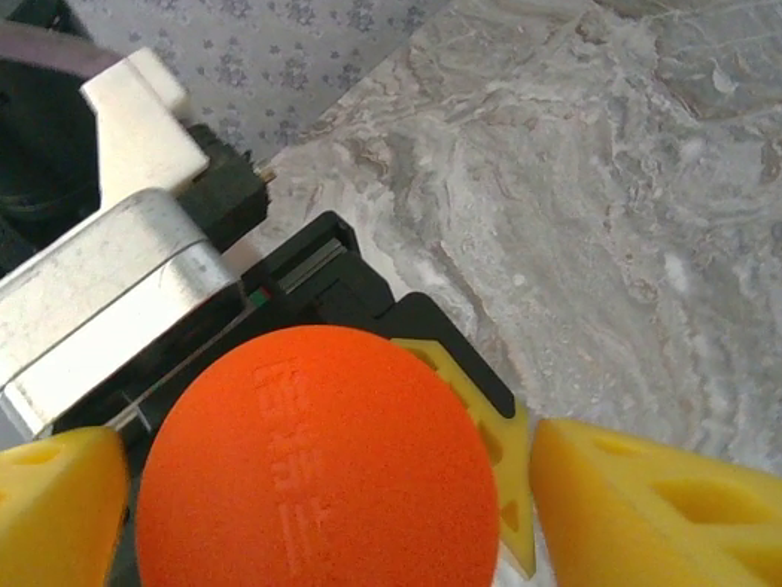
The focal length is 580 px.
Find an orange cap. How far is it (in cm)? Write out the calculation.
Location: (316, 459)
Opposite edges: (149, 456), (486, 456)
Apparent size = 486 - 149 = 337 px
Physical size: about 4.5 cm
Distance from the camera = focal length * physical size / apparent size = 580 * 4.5 / 337 = 7.7 cm
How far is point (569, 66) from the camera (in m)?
0.57
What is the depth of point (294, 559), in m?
0.07
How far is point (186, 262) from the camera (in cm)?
9.4
